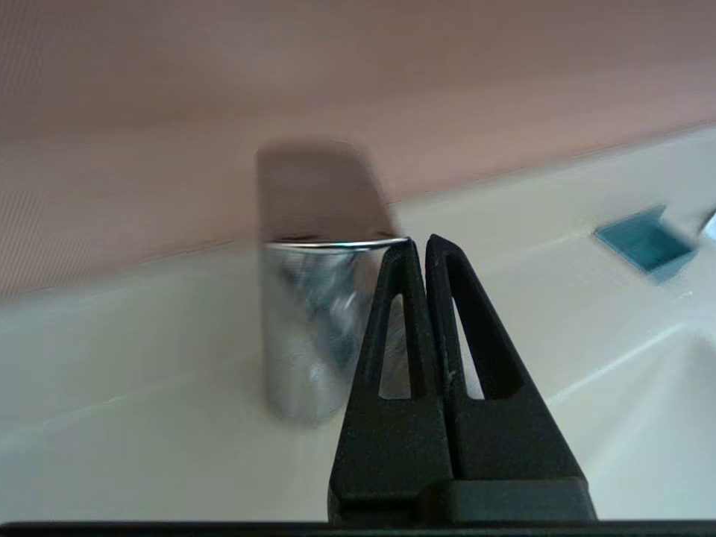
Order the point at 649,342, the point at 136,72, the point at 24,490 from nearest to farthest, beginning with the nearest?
the point at 136,72 < the point at 24,490 < the point at 649,342

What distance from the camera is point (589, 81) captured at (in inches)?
14.11

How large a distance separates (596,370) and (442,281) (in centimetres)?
25.8

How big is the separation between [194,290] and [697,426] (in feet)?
1.232

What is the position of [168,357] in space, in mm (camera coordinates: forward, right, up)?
(302, -117, -55)

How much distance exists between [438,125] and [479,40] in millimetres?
55

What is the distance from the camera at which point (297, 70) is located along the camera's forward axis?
0.251 metres

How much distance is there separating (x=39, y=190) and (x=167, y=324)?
10.0cm

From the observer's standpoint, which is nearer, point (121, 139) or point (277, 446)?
point (121, 139)

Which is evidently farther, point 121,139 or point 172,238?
point 172,238

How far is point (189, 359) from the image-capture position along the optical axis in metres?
0.311

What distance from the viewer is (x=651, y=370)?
13.77 inches

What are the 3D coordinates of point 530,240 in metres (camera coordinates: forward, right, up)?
(0.406, 0.147, 0.024)

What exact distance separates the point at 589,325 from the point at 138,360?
306mm

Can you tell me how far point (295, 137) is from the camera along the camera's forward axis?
10.77 inches

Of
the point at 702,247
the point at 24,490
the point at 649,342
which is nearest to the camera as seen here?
the point at 24,490

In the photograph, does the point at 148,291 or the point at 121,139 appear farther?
the point at 148,291

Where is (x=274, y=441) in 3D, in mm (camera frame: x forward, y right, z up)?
(280, -48, -100)

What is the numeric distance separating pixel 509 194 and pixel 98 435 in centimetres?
31.9

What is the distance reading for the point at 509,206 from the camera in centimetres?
37.5

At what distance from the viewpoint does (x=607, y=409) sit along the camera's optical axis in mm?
341

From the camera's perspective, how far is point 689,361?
1.161ft

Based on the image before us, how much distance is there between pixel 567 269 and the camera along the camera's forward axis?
1.300ft
